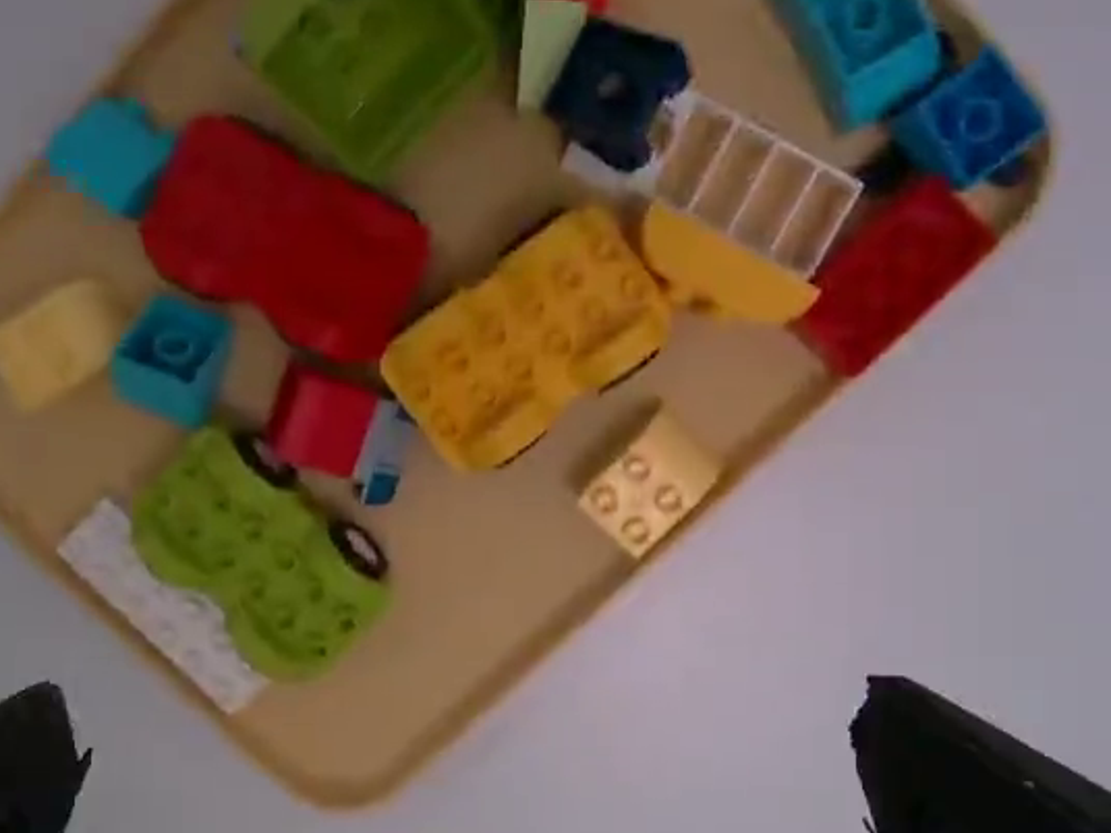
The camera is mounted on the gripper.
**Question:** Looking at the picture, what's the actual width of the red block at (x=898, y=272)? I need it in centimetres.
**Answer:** around 3.8cm

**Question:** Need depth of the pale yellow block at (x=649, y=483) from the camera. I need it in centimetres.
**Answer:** around 29.2cm

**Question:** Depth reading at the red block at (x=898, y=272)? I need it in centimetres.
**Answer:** around 27.5cm

